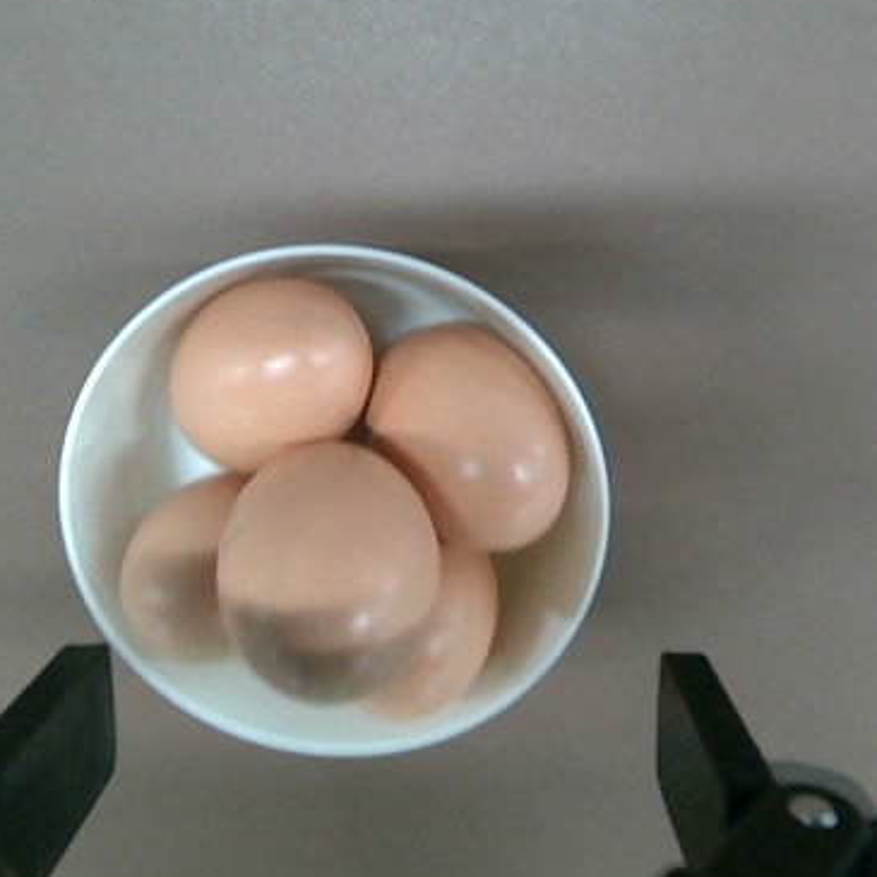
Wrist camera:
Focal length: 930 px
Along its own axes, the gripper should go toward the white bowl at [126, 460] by 2.6 inches to the left and 0.9 inches up.
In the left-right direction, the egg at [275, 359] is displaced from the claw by 1.0 inches to the left.
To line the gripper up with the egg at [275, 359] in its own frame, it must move 2.0 inches up.
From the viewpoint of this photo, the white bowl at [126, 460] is 8.7 inches away.
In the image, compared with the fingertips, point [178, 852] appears lower.
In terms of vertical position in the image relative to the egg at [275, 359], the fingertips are further down.
